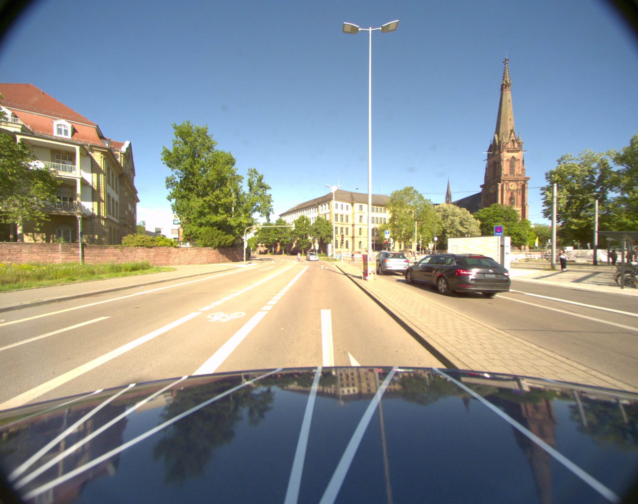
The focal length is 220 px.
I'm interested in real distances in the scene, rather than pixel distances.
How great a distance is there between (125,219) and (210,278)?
37.6 meters

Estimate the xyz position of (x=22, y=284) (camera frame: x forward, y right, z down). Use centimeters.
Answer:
(1047, -1392, 142)

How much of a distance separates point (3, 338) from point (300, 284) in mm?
9153

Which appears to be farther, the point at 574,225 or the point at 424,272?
the point at 574,225

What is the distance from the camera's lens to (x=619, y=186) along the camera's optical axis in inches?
1656

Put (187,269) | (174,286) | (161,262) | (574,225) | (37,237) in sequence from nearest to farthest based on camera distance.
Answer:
(174,286)
(187,269)
(161,262)
(37,237)
(574,225)

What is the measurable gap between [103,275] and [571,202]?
216 ft

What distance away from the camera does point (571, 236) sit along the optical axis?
134 ft

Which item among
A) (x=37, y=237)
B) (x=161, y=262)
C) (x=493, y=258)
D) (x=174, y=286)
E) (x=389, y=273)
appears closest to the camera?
(x=174, y=286)

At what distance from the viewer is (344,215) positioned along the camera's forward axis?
79.2 meters

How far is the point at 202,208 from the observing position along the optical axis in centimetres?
3293

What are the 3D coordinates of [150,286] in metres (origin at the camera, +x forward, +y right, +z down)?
(12.20, -9.27, 1.74)

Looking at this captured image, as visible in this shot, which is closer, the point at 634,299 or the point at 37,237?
the point at 634,299

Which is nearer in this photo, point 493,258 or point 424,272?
point 424,272

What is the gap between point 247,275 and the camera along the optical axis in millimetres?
17217

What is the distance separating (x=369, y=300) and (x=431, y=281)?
2.93 meters

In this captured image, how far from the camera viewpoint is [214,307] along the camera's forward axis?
282 inches

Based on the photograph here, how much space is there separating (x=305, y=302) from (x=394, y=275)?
32.4 ft

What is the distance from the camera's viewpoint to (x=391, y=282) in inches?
466

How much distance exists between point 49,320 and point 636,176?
64.0m

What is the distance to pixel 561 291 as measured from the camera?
961cm

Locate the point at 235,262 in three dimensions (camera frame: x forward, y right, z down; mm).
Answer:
(35029, -13282, 1253)

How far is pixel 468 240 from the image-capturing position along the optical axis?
1871 cm
